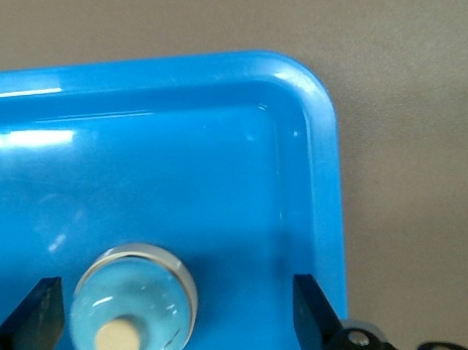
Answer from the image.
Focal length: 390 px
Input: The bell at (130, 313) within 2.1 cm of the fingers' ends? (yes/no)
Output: No.
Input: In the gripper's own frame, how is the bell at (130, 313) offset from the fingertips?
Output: Left 2.3 cm; down 2.2 cm; forward 1.5 cm.
